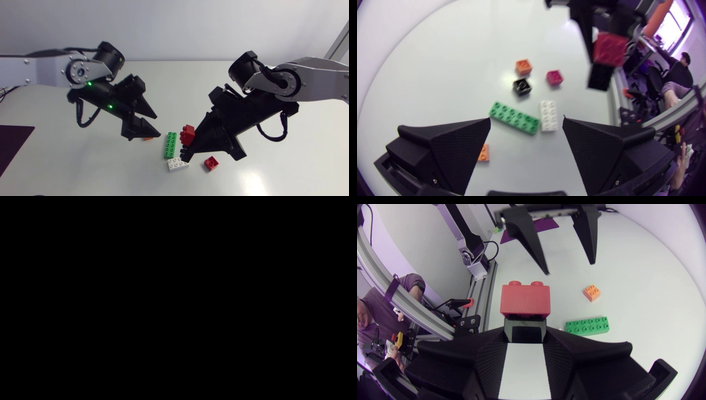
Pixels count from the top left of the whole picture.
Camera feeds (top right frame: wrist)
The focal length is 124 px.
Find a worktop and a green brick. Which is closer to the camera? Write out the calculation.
Worktop: at (439, 64), depth ≈ 29.5 cm
Green brick: at (514, 117), depth ≈ 23.6 cm
Depths: 23.6 < 29.5
Answer: green brick
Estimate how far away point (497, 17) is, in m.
0.476
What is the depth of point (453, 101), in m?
0.249
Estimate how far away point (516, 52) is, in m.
0.366
